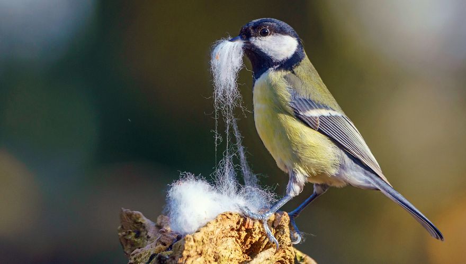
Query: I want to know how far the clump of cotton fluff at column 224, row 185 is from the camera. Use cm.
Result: About 29.4 cm from the camera.
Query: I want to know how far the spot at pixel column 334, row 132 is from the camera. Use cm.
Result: About 35.8 cm from the camera.
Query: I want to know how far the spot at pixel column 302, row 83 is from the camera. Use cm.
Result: About 36.3 cm from the camera.
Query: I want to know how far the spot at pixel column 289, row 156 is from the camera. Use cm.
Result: About 34.3 cm from the camera.
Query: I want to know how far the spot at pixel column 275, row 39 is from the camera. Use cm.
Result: About 36.1 cm from the camera.
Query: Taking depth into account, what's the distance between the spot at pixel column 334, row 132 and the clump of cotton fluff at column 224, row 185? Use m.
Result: Approximately 0.091 m.
